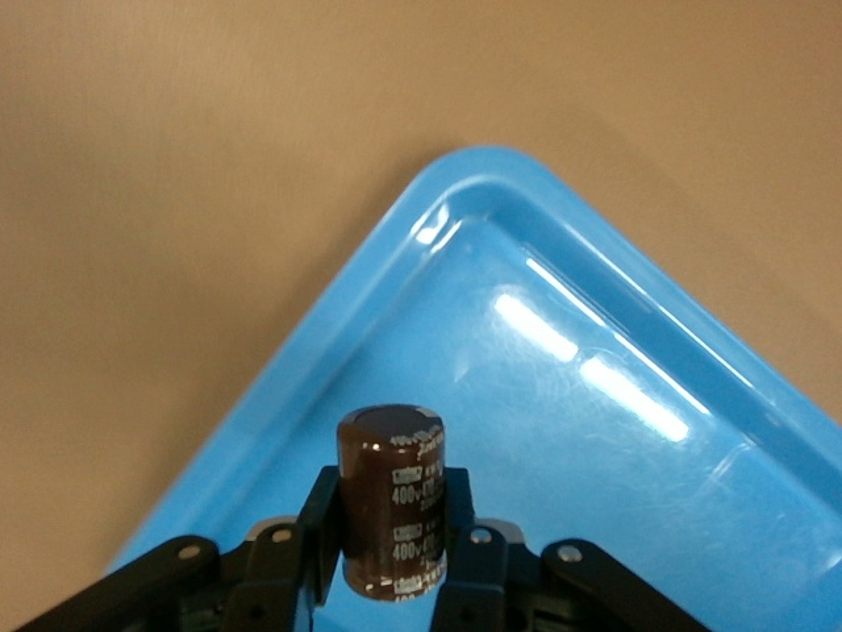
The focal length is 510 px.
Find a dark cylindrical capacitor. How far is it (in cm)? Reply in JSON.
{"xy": [390, 444], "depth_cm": 12.8}
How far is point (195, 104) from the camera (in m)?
0.209
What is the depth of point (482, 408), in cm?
23.3
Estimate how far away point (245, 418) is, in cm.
19.6
